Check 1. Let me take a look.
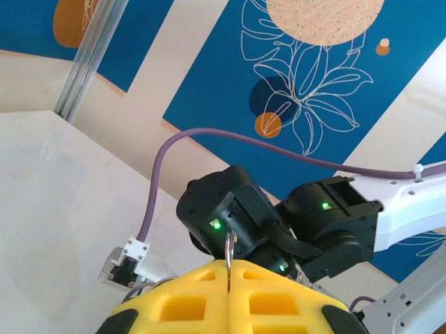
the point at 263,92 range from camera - 26.5 inches
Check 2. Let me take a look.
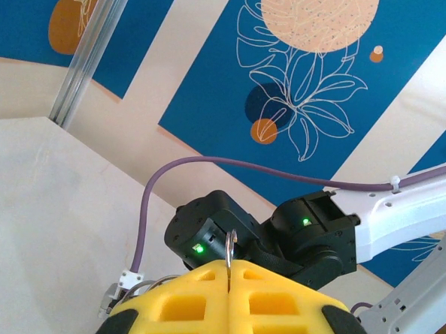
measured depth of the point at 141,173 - 30.6 inches
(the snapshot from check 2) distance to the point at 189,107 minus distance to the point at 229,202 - 17.6 inches
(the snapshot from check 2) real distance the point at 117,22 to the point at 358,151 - 25.3 inches
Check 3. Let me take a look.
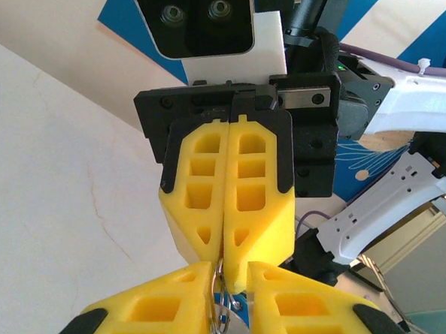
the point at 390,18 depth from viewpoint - 23.5 inches
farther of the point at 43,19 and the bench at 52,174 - the point at 43,19
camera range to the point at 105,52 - 24.4 inches
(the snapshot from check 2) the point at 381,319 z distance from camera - 15.3 inches
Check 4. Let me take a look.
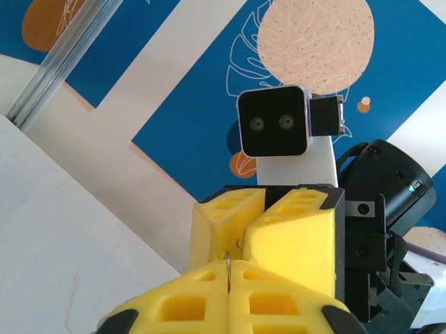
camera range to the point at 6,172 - 19.9 inches
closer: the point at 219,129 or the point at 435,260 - the point at 435,260
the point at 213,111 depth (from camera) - 25.8 inches
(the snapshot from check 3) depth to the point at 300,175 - 6.4 inches
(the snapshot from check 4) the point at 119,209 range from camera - 27.7 inches
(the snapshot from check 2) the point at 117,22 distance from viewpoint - 27.9 inches
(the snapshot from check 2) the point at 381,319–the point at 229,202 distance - 11.6 inches
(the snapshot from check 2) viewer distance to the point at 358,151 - 26.0 inches
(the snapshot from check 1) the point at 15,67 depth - 23.0 inches
